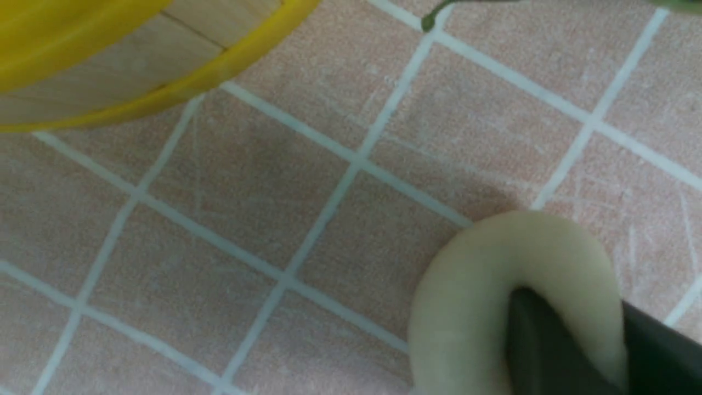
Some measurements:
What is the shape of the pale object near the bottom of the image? Curved, like an arch
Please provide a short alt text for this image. Close-up of a tile-patterned surface with a pale curved object and part of a yellow-rimmed item.
Compared with point (136,299), is the spot at (482,285) closer to the camera? yes
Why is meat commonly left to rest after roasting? Resting allows the juices to redistribute so that the meat remains moist when it is carved.
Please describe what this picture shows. The picture shows a pinkish-brown surface with a grid of pale lines, a curved pale object next to a dark item at the lower right, part of a yellow-rimmed object at the upper left, and a bit of something green at the top edge.
So how far away from us is point (121,275) in this picture? ~146 millimetres
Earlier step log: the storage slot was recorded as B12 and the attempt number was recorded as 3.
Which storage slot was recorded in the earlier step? Slot B12
